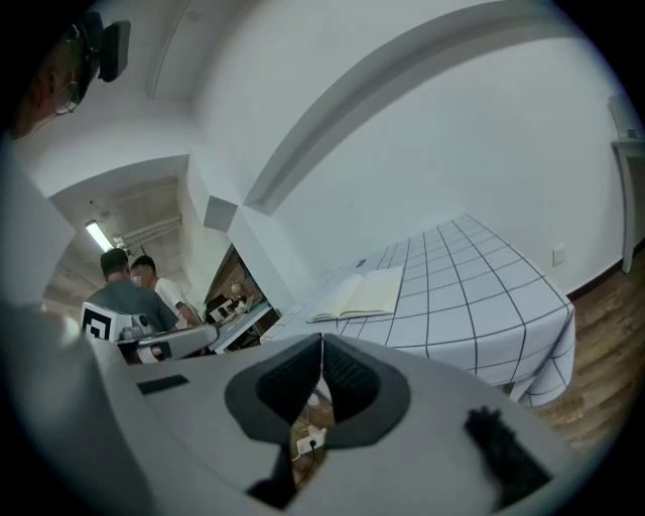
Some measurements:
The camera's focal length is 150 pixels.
What's the distance to the notebook located at column 362, row 296 from the camera position? Measure in mm. Roughly is fine.
401 mm.
Which is more close to camera, the spot at pixel column 229, row 273 or the spot at pixel column 260, row 133?
The spot at pixel column 260, row 133.
How far into the scene is the spot at pixel column 319, row 289, counting from the camera? Measure in mm. Roughly is fine.
743 mm.
Estimate the distance that separates the notebook located at column 362, row 296 and the spot at pixel column 431, row 290. Measure in mm. Roughly is fine.
178 mm.
Depth of the spot at pixel column 228, row 290 from the viewer? Measure in mm. Roughly is fine.
2356 mm.
From the camera's point of view, which is nearer: the spot at pixel column 406, row 200 or the spot at pixel column 431, row 290?
The spot at pixel column 431, row 290.
From the camera, how far is the spot at pixel column 367, row 271? Measure in mm. Roughly is fine.
604 mm.
